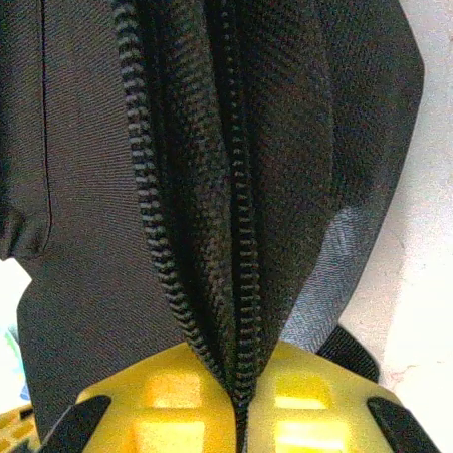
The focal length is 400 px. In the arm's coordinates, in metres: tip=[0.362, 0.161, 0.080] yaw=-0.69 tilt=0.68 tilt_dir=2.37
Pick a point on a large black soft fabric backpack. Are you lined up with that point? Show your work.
Large black soft fabric backpack: at (179, 142)
Going straight down, the gripper lands at: (329, 273)
Error right in the picture ~ -0.007 m
Error up in the picture ~ 0.053 m
Picture right, in the arm's axes = (cos(yaw), sin(yaw)) = (cos(-0.69), sin(-0.69)) = (0.771, -0.637)
Picture up, in the arm's axes = (-sin(yaw), cos(yaw)) = (0.637, 0.771)
Move = error right * picture right + error up * picture up = -0.007 * (0.771, -0.637) + 0.053 * (0.637, 0.771) = (0.028, 0.045) m
New position = tip + move = (0.362, 0.161) + (0.028, 0.045) = (0.390, 0.206) m
Length of the move = sqrt(0.028**2 + 0.045**2) = 0.053 m
Lined up (within 0.02 m)? 0.053 >= 0.02, so no
